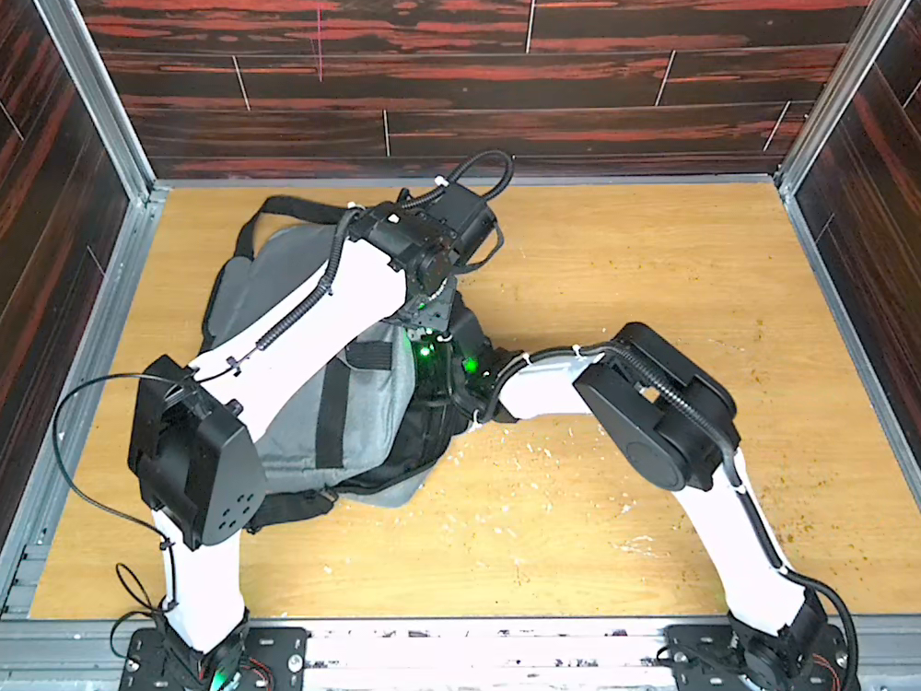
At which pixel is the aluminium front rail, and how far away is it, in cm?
(492, 680), 73.9 cm
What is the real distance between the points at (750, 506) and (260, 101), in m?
0.895
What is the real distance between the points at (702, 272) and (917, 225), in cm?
29.4
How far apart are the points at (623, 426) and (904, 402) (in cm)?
65.2
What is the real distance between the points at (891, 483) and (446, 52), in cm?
85.5
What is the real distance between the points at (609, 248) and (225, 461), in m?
0.824
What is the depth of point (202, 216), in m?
1.187
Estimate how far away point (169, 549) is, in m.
0.541
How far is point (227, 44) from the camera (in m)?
1.016
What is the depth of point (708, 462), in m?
0.585
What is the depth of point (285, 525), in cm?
83.8
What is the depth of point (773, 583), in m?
0.629
